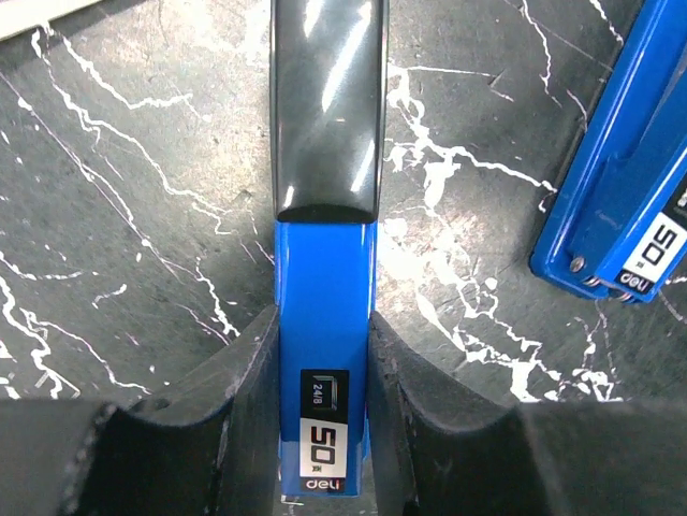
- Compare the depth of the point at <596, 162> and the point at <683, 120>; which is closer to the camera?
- the point at <683, 120>
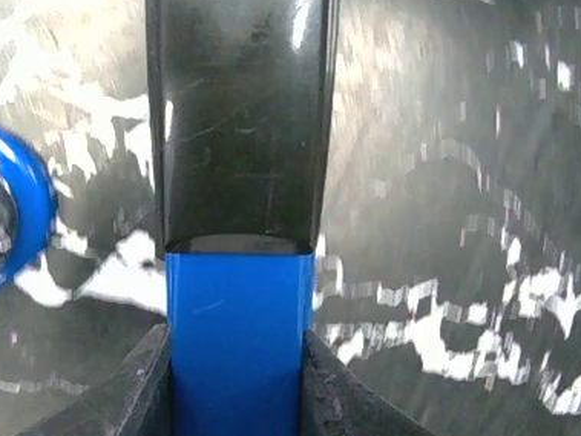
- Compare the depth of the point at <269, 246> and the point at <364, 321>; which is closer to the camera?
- the point at <269, 246>
